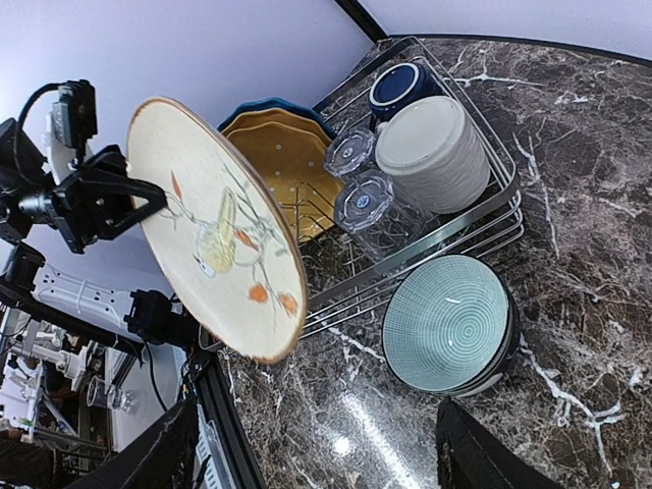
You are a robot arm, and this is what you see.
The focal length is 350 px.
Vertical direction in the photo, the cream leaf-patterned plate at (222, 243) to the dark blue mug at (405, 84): up.
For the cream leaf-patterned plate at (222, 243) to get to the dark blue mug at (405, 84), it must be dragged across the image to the right.
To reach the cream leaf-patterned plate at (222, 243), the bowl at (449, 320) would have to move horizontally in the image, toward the left.
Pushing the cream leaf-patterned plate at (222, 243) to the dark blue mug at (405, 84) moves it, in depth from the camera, farther
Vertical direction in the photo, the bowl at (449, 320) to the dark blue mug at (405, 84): up.
